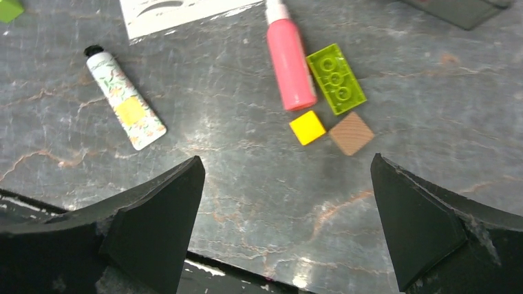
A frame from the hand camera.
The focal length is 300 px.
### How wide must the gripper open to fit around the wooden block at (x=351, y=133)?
roughly 32mm

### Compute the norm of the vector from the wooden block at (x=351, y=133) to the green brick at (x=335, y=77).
roughly 62mm

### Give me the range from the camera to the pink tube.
roughly 283mm

